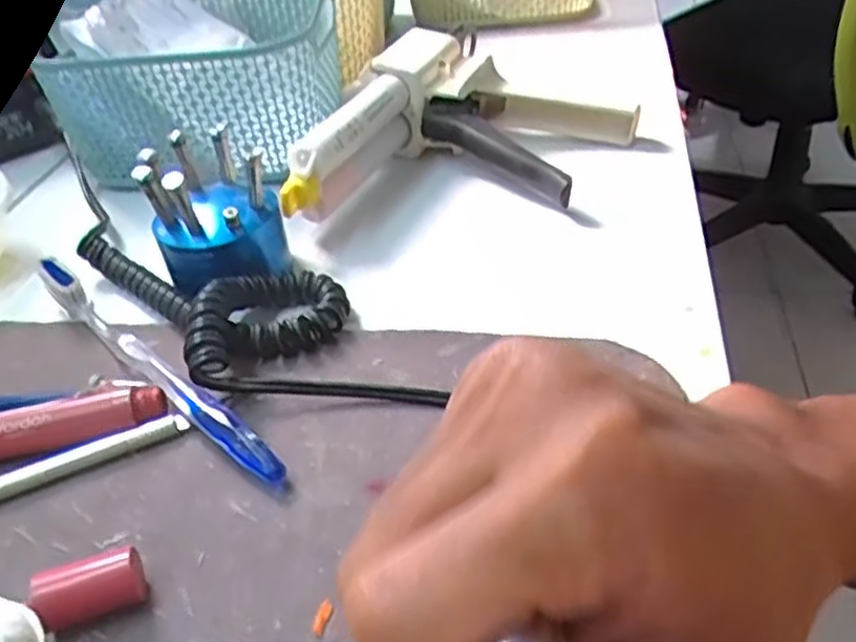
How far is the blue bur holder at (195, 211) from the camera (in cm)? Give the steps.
Edges: (177, 129), (219, 278)
True size parallel to the image plane: about 7.3 cm
Size in pixels = sqrt((219 - 177)^2 + (278 - 129)^2) = 155 px
Focal length: about 790 px
Depth = focal length * true size / size in pixels = 790 * 7.3 / 155 = 37.2 cm
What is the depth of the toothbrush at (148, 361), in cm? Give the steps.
Edges: (38, 266), (287, 481)
True size parallel to the image plane: about 13.6 cm
Size in pixels = sqrt((287 - 38)^2 + (481 - 266)^2) = 329 px
Depth = focal length * true size / size in pixels = 790 * 13.6 / 329 = 32.7 cm
